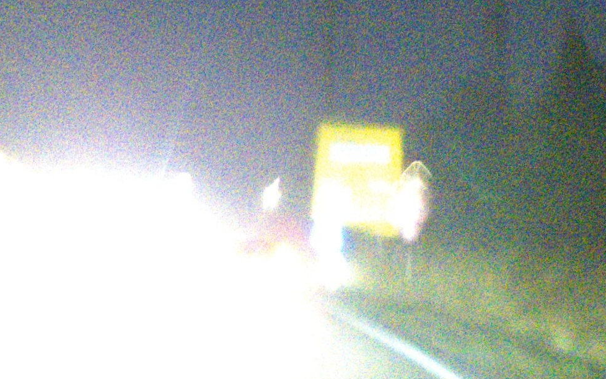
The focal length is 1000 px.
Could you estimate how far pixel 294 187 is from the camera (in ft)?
134

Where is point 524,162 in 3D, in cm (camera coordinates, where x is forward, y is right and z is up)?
(2943, 651, 75)

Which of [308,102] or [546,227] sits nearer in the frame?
[546,227]

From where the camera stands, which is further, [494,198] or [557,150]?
[494,198]

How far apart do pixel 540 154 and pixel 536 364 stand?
1555 cm

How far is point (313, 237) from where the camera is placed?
40778 mm

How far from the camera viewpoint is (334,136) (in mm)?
40912

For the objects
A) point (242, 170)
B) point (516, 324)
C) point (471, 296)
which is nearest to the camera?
point (516, 324)

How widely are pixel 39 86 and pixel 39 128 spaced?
120cm

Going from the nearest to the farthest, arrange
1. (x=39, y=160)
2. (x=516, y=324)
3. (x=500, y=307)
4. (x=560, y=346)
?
(x=560, y=346), (x=516, y=324), (x=500, y=307), (x=39, y=160)

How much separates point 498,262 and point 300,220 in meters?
14.8

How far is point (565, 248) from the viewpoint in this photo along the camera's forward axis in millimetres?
24513

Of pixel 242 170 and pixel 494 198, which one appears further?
pixel 242 170

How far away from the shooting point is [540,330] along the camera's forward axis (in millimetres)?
17623

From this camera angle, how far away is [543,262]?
2517 cm

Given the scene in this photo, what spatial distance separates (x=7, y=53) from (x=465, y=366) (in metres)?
21.9

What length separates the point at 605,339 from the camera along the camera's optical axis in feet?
50.1

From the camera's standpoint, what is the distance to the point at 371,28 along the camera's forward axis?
133 ft

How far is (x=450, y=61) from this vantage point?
4053 cm

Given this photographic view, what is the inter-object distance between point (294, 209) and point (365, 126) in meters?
4.33

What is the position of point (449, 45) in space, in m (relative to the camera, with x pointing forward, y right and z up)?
(40.42, 5.89, 5.49)

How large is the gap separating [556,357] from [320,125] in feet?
92.1

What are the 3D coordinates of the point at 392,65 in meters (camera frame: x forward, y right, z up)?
(40.87, 3.64, 4.77)
